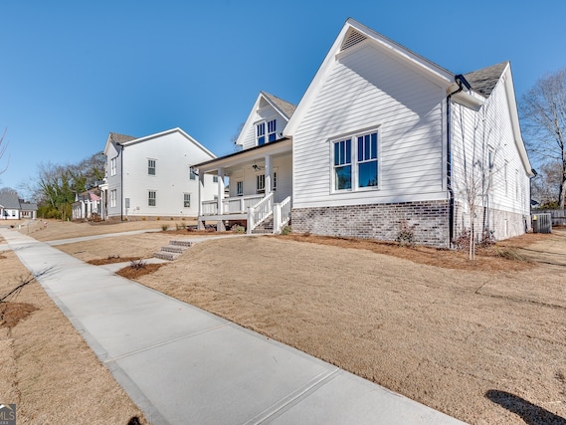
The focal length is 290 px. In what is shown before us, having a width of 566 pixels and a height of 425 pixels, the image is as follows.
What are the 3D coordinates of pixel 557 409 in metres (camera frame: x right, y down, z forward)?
(2.01, 1.45, 2.19)

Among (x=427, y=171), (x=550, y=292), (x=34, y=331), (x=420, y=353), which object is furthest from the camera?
(x=427, y=171)

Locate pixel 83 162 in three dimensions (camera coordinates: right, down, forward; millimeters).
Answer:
(-40513, -10062, 55888)

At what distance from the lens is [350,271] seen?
6.36 metres

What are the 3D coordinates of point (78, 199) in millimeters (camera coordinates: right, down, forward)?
(-32814, -2071, 44136)

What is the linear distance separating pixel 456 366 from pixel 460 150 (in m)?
8.48

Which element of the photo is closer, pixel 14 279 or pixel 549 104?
pixel 14 279

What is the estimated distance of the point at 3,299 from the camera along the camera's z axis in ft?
16.8

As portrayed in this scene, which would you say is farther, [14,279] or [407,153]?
[407,153]

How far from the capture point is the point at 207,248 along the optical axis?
9162 millimetres

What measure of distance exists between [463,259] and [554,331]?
408 centimetres

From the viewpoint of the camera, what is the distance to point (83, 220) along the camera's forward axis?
114ft

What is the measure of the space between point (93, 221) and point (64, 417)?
35.1 metres

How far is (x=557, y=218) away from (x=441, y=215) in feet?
91.1

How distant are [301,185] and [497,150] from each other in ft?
28.7

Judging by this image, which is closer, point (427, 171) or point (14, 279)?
point (14, 279)

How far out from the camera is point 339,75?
11.4m

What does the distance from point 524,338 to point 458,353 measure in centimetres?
95

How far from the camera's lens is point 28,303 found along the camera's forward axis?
194 inches

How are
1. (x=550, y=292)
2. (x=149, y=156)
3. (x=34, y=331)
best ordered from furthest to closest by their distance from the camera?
(x=149, y=156) → (x=550, y=292) → (x=34, y=331)

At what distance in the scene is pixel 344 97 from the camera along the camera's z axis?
36.9ft

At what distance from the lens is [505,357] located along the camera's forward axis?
116 inches

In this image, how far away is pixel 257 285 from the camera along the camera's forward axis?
577 centimetres
